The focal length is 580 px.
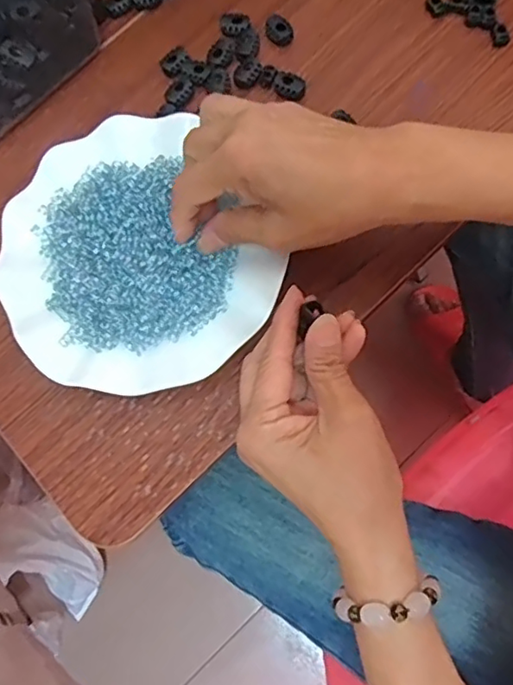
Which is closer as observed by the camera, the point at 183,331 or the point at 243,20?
the point at 183,331

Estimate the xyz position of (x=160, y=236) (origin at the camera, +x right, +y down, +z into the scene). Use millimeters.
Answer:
(-59, -65, 354)

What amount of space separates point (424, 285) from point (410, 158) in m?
0.598

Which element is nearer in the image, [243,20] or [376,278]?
[376,278]

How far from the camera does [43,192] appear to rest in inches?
14.98

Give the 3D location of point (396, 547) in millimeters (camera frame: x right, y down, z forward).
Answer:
(67, 98, 280)

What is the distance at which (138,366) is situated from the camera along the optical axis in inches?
13.71

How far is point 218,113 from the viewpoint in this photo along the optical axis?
326mm

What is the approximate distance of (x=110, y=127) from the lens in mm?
384

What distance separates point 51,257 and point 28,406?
0.097 m

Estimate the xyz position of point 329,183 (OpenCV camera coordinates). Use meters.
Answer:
(0.037, -0.080, 0.290)

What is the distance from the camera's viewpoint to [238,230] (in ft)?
1.088

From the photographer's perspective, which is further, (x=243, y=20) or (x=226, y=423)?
(x=243, y=20)

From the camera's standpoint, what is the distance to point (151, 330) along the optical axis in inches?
13.86

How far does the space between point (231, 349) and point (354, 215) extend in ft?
0.340

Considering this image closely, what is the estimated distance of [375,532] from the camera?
27.7 centimetres

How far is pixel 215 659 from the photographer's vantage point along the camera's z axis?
81.9cm

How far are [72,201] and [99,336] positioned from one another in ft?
0.292

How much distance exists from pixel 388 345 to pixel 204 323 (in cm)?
56.7

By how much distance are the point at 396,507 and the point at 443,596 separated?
7.39 inches

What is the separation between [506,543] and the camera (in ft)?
1.544
